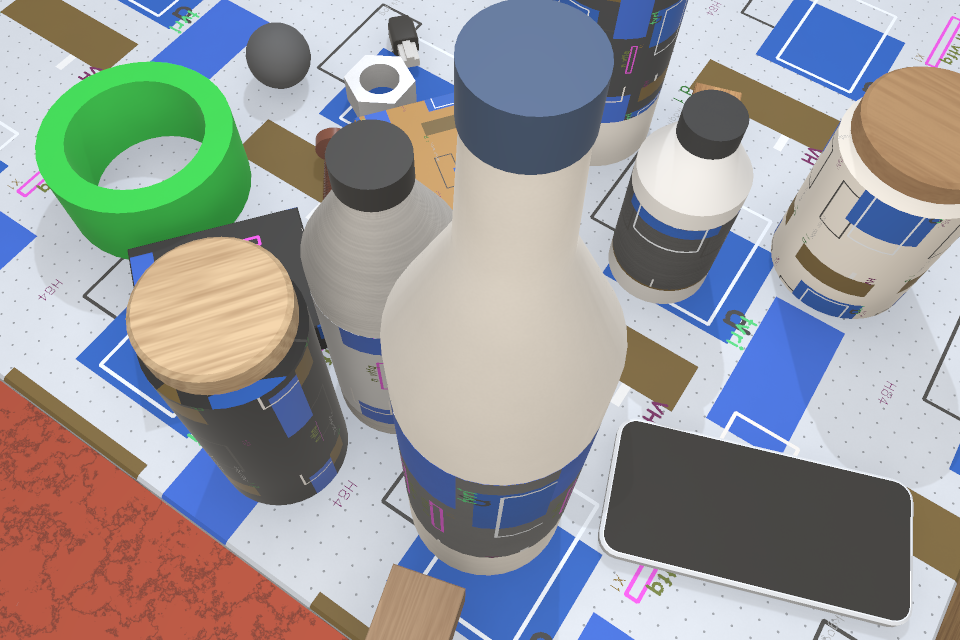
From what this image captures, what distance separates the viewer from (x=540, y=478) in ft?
0.908

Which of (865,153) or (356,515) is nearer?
(865,153)

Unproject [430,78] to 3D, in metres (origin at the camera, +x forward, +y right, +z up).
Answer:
(0.553, -0.032, 0.157)

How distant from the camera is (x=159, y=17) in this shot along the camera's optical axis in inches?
22.54

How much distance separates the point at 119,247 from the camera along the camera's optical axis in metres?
0.474

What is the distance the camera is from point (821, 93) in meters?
0.555

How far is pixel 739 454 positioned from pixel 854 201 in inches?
5.34

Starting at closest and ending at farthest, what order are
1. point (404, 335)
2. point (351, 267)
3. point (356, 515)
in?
point (404, 335) → point (351, 267) → point (356, 515)

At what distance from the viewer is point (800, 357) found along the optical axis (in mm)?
466

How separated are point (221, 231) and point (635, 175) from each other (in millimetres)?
223

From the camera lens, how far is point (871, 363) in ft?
1.527

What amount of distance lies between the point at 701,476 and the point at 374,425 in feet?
0.549

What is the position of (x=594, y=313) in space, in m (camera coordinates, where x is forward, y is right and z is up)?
(0.230, 0.031, 0.002)

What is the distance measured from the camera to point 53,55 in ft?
1.820

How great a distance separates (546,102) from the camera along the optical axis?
0.154 metres

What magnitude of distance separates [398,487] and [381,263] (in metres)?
0.157

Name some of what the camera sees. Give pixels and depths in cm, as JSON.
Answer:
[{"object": "nut", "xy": [376, 77], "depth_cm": 54.1}, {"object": "plug", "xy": [404, 39], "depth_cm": 55.0}]

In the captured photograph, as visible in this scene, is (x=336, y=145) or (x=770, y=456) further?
(x=770, y=456)
